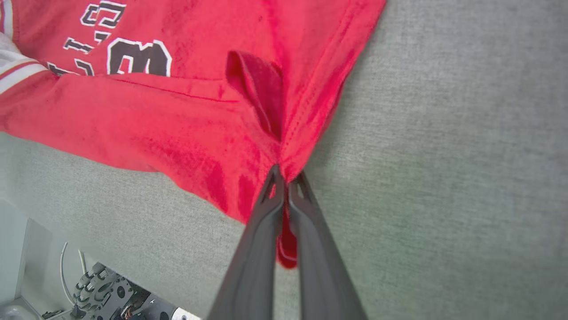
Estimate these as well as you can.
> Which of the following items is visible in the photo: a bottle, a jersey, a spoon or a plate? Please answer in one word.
Jersey
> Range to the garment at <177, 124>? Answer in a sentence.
From where the picture was taken, the garment at <177, 124> is about 156 millimetres away.
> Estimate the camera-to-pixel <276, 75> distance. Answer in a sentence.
The distance between the lens and pixel <276, 75> is 130 millimetres.
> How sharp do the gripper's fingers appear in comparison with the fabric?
The gripper's fingers appear blurrier than the fabric, particularly towards the bottom edge of the photo.
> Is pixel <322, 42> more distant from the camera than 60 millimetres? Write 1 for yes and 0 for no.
1
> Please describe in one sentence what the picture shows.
A dark gripper is holding a piece of a red jersey with black and white lettering over a grey surface, with some mechanical equipment visible in the lower left corner.
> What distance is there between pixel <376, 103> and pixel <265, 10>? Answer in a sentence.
Pixel <376, 103> and pixel <265, 10> sit about 91 millimetres from each other.
